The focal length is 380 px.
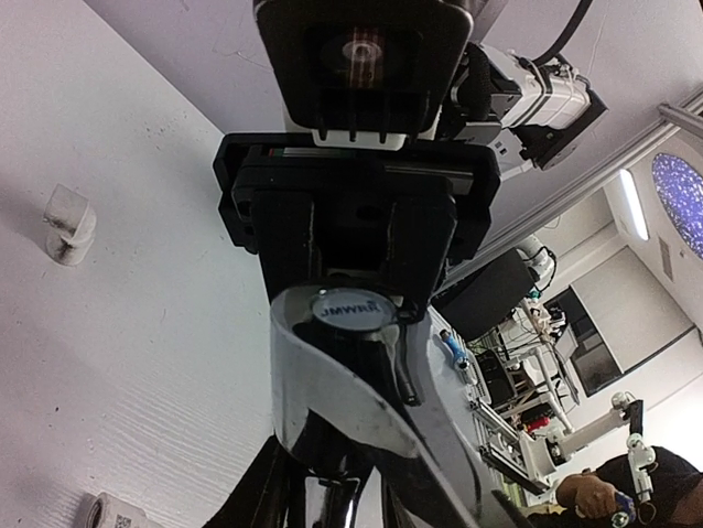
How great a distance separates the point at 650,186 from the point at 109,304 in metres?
4.68

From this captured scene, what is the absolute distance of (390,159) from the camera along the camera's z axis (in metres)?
0.12

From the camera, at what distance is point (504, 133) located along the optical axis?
1.317 ft

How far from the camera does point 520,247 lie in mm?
1933

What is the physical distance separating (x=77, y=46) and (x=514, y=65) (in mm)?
554

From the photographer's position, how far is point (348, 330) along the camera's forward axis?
6.4cm

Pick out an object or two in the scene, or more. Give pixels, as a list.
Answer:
- person [594, 497]

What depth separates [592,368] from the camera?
4509 millimetres

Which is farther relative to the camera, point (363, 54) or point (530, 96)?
point (530, 96)

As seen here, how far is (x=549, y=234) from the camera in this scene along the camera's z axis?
4821 mm

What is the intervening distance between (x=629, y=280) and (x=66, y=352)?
6353 millimetres

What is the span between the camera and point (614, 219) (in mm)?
4948

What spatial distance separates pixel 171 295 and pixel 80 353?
0.12 m

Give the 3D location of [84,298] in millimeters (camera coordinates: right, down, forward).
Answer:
(-216, 29, 251)

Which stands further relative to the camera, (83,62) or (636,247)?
(636,247)

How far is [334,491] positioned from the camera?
0.07m

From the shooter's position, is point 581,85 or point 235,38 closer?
point 581,85

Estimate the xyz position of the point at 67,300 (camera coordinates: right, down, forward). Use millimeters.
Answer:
(-223, 30, 236)
